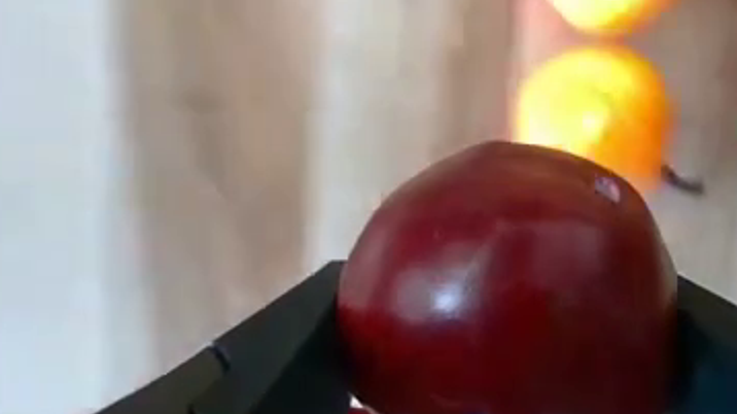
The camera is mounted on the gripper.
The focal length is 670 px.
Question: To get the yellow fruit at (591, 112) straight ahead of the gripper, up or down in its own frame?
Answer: Shift up.

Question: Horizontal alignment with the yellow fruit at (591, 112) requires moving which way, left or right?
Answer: From what I can see, right.

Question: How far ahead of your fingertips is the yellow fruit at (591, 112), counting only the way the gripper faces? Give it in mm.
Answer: About 28 millimetres along the axis.

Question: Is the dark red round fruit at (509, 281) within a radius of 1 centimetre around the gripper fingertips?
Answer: no

